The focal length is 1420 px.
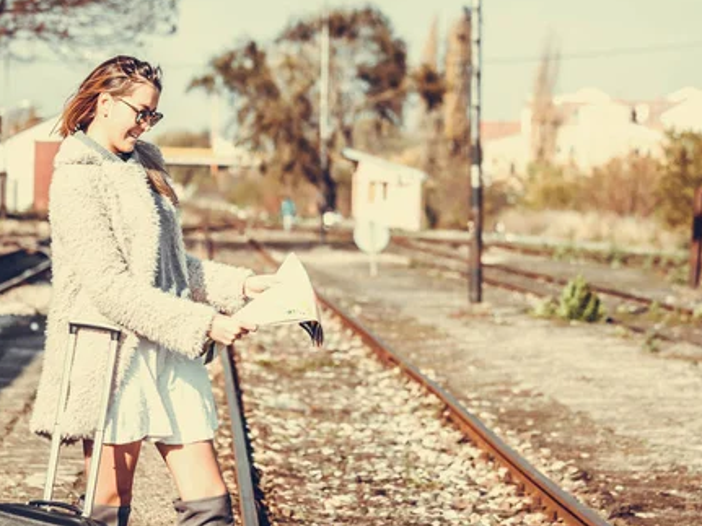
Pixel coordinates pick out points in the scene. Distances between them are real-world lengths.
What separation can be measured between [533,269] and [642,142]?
27.1 meters

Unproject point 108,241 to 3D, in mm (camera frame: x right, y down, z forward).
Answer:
(-641, -56, 3773)

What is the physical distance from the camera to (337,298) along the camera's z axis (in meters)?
22.2

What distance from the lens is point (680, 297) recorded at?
75.7 feet

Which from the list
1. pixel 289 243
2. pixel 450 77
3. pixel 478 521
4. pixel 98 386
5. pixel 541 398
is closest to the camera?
pixel 98 386

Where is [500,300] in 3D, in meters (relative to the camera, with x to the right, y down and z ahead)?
(2.36, 0.59, 22.34)

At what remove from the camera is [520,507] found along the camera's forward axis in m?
7.16

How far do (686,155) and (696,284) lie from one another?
1922 centimetres

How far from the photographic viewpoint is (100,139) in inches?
153

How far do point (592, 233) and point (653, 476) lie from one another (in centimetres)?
4250

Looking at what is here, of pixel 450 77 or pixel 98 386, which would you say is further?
pixel 450 77

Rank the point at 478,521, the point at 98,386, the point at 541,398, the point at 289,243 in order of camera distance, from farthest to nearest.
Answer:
the point at 289,243 → the point at 541,398 → the point at 478,521 → the point at 98,386

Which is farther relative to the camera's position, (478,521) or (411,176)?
(411,176)

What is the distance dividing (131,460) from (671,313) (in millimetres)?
16080

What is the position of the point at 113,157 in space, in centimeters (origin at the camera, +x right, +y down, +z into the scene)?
(-64, -29, 387)

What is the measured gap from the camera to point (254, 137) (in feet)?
223

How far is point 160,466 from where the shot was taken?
825cm

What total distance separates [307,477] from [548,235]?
47113 mm

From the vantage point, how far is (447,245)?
44924mm

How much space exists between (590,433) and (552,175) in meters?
51.5

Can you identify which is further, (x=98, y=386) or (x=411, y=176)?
(x=411, y=176)

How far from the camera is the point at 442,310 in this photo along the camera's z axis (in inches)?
807

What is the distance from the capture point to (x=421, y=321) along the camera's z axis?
1868 cm
